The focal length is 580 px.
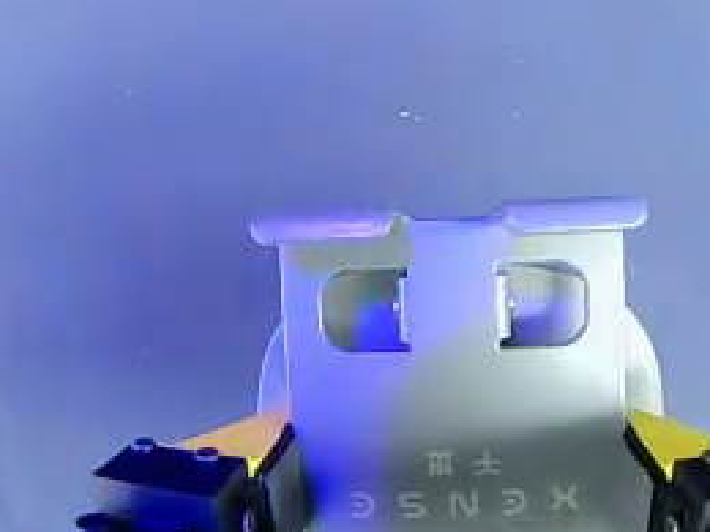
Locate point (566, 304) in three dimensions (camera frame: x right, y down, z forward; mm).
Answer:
(34, 7, 90)

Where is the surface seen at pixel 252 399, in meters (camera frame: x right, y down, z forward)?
(-0.041, 0.052, 0.219)

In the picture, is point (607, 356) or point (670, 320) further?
point (670, 320)

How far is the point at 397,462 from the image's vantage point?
9.3 cm

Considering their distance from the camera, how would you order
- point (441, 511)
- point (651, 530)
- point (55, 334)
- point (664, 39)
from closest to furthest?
point (651, 530) < point (441, 511) < point (664, 39) < point (55, 334)

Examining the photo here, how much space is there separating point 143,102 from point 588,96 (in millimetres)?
176

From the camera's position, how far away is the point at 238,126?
21.2cm

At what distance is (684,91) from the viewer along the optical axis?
197mm

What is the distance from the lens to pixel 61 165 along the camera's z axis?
219 millimetres

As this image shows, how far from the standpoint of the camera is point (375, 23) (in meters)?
0.20

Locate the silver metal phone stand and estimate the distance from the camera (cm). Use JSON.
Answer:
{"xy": [454, 437], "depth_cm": 9.1}

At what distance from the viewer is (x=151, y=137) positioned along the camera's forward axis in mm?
215

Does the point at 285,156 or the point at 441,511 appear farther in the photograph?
the point at 285,156

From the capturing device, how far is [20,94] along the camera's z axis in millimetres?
218

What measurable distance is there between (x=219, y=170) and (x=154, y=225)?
0.113ft

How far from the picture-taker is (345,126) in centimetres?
20.9

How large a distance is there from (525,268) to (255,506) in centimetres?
5.8

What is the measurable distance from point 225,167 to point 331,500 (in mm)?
147
